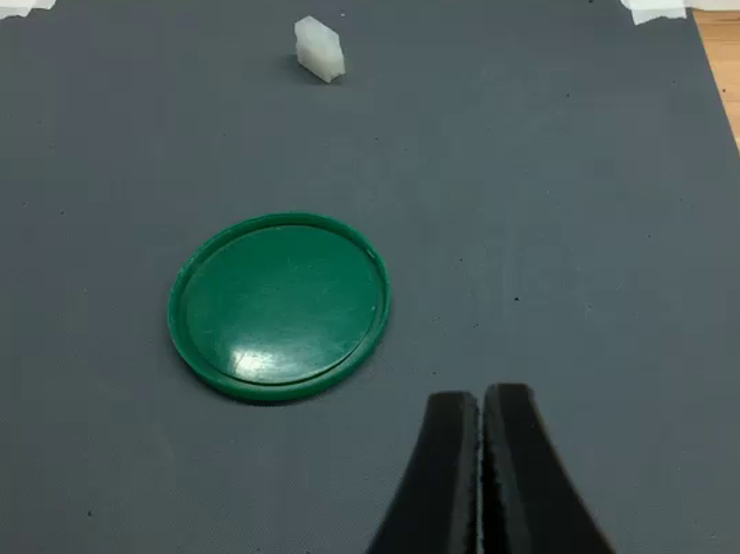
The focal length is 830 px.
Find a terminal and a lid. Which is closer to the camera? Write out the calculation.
Terminal: at (318, 48), depth ≈ 41.6 cm
Lid: at (278, 304), depth ≈ 32.9 cm
Compare the depths: 32.9 < 41.6
Closer to the camera: lid
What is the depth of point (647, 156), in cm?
38.2
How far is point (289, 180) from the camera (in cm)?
37.5
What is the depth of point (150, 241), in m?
0.354
